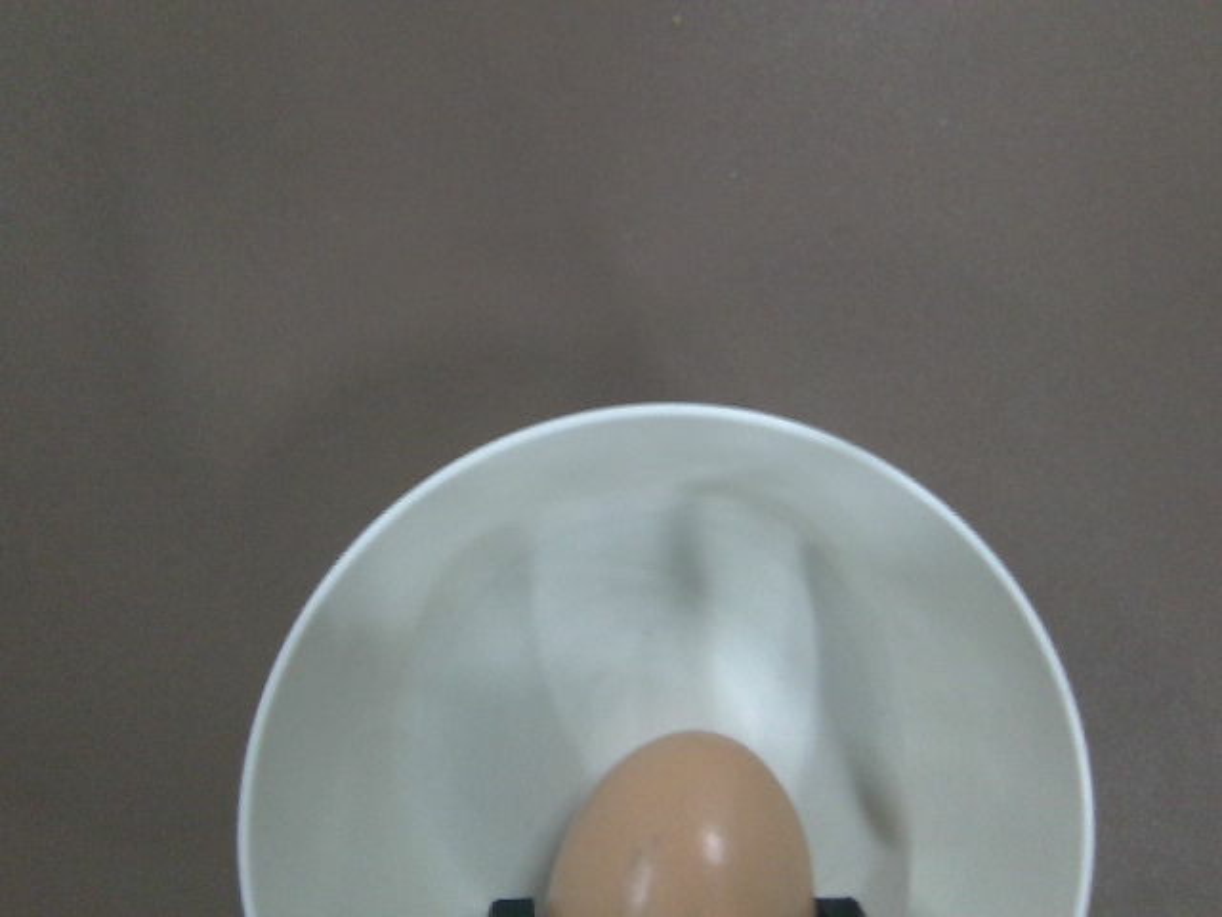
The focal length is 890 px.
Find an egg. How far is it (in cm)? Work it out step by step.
Position in the image: (690, 831)
Edge pixels: (571, 824), (800, 824)
Span in pixels = 800 - 571 = 229 px
Real span ≈ 4.0 cm
Distance from the camera = focal length × real span / span in pixels = 890 × 4.0 / 229 = 15.5 cm
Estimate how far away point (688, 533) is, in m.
0.164
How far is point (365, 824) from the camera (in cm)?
15.7
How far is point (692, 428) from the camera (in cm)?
15.5
